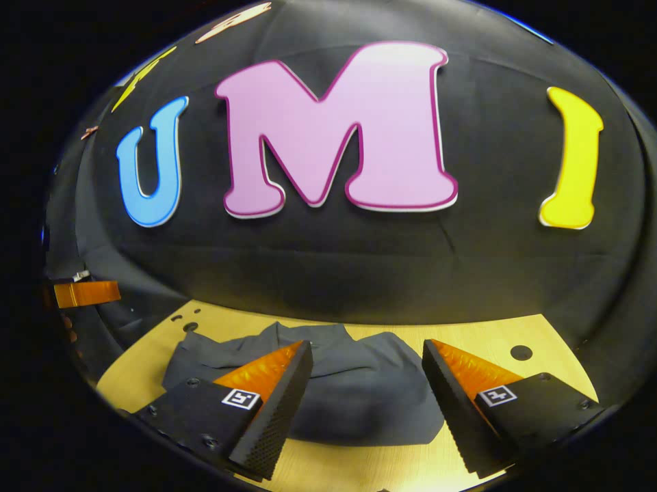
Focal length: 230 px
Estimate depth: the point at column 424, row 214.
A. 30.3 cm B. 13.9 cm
A
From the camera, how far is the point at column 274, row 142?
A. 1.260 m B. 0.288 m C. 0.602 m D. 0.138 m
B
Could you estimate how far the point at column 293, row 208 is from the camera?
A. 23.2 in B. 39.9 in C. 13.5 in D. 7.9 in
C
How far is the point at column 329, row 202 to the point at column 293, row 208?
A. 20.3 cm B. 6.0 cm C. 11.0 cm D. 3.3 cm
B
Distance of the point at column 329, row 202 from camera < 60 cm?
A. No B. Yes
B
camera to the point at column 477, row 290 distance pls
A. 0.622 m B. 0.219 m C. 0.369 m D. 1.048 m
C
